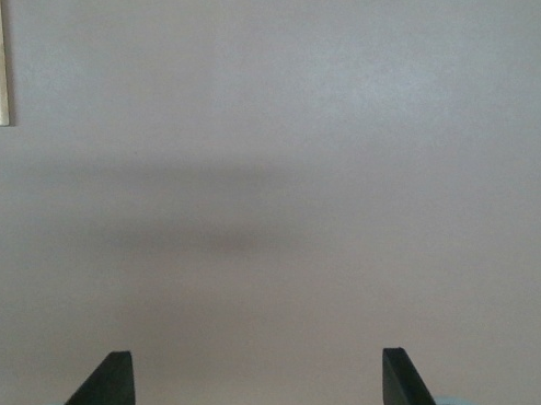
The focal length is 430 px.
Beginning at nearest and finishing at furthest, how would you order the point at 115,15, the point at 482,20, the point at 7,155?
the point at 482,20 → the point at 115,15 → the point at 7,155

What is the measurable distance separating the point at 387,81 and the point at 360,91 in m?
0.038

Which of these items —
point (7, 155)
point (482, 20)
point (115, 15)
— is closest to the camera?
point (482, 20)

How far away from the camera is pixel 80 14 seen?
1.919ft

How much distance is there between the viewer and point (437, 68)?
22.15 inches

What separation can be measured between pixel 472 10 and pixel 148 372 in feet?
2.354

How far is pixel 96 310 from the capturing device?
26.52 inches

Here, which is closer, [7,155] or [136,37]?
[136,37]

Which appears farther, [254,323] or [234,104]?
[254,323]

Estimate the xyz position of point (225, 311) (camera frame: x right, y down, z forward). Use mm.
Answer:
(-70, 168, 658)

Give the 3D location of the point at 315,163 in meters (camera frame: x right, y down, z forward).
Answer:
(0.065, -0.055, 0.602)

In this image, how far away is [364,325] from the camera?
2.119 ft

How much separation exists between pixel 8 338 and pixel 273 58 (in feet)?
1.990

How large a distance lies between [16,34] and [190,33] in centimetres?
24.2

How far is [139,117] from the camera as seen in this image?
0.608 metres

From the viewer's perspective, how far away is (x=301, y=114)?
589 mm

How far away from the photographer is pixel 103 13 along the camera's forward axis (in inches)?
22.92

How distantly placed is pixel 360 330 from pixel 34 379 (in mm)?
538

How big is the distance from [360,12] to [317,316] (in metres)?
0.441

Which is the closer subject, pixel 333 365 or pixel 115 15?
pixel 115 15

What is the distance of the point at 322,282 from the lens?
63.7 cm

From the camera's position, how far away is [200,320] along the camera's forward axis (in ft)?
2.177

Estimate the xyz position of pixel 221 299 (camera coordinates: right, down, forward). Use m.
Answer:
(-0.074, 0.149, 0.654)
